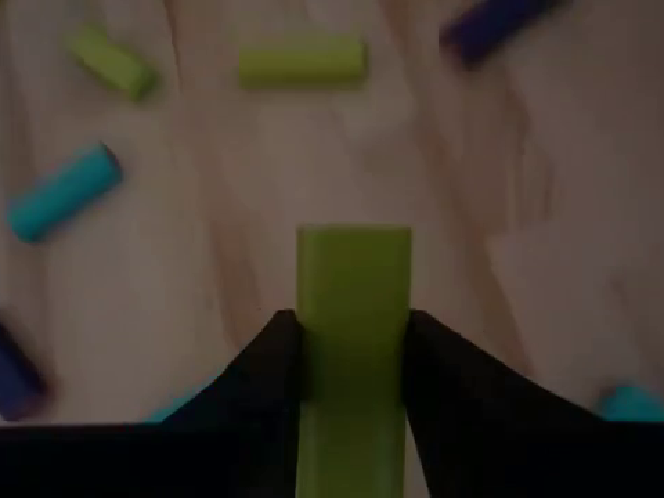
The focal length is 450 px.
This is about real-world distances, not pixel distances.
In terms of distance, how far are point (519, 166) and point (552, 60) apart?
0.218 feet

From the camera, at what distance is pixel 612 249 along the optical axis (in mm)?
222

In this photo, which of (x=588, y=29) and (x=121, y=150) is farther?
(x=121, y=150)

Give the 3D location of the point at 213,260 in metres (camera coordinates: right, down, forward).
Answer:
(-0.068, 0.007, 0.255)

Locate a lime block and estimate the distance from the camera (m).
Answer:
(353,332), 0.095 m

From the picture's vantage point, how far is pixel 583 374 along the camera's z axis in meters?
0.210

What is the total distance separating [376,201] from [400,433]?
165 mm

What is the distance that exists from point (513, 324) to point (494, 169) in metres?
0.081

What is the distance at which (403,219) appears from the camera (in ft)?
0.797

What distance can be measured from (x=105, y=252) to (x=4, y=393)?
9.5 cm

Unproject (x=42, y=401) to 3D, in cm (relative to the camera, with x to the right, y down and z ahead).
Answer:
(-16.9, 8.9, 24.9)

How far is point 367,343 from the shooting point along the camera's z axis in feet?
0.312

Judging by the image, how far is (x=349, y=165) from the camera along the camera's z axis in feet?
0.840

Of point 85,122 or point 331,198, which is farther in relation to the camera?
point 85,122

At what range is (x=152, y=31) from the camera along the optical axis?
1.005ft

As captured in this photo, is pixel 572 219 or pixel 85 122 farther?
pixel 85 122

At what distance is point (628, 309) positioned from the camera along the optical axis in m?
0.214

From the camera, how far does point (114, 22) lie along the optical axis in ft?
1.032
